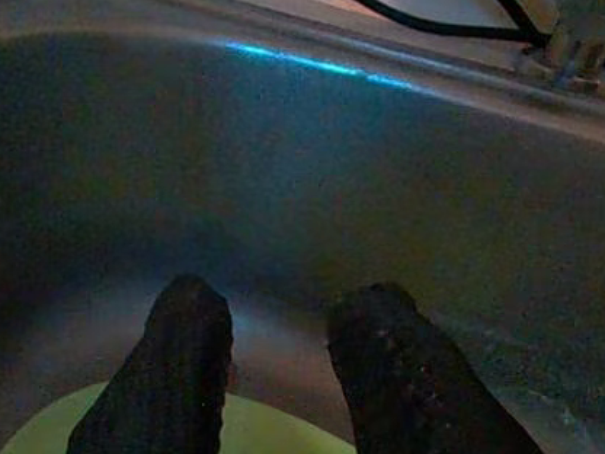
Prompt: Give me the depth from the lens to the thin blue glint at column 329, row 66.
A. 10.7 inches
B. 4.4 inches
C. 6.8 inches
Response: A

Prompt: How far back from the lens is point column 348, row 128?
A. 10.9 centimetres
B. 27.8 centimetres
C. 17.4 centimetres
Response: B

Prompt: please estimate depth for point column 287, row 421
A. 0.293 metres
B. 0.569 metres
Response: A

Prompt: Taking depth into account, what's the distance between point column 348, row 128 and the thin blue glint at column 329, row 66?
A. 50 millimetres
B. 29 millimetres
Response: B

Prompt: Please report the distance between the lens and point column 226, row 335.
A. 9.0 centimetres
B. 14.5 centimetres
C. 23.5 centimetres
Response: A

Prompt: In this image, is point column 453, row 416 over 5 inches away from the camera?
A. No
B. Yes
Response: A

